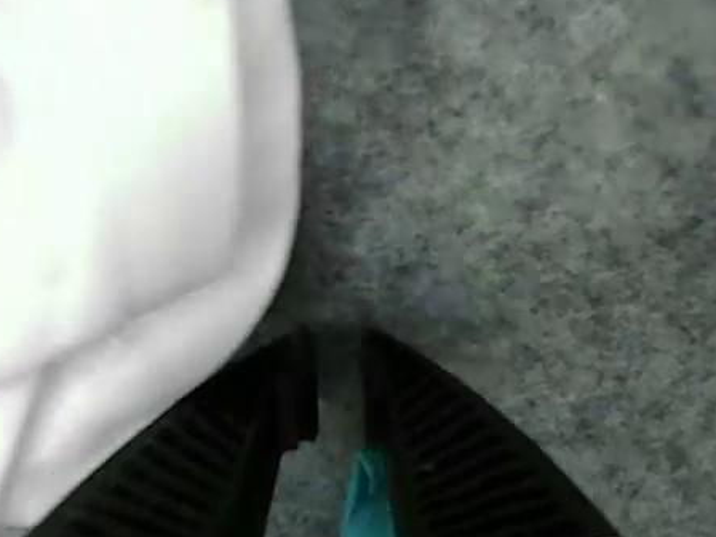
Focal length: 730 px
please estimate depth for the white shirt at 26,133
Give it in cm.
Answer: Estimated at 6.7 cm.
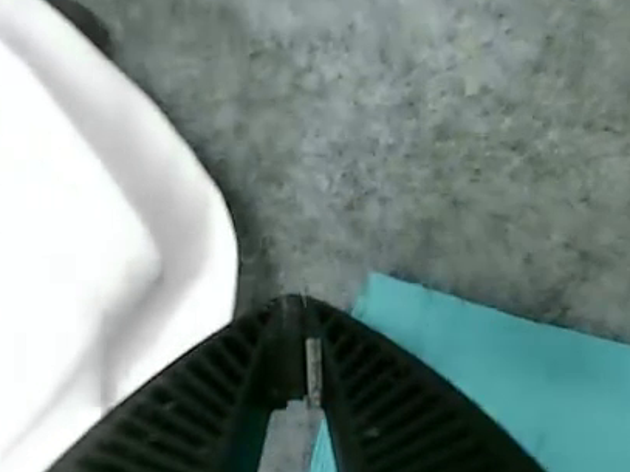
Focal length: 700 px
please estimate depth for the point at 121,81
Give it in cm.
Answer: Estimated at 10.7 cm.
